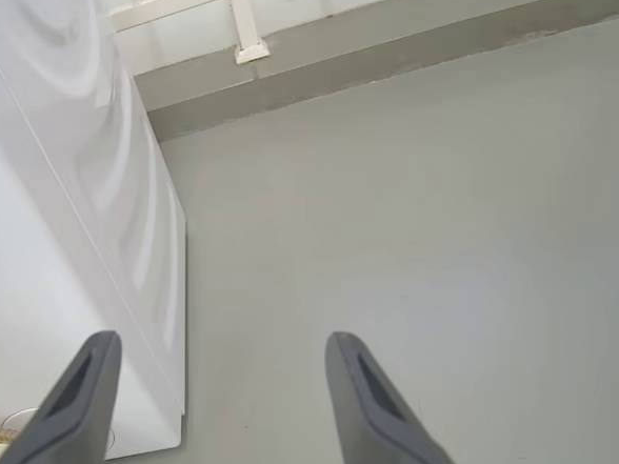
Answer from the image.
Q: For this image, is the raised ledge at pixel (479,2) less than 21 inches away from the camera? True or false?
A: False.
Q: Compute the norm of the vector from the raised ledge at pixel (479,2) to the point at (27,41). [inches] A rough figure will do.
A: Approximately 38 inches.
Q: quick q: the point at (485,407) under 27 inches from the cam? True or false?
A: True.
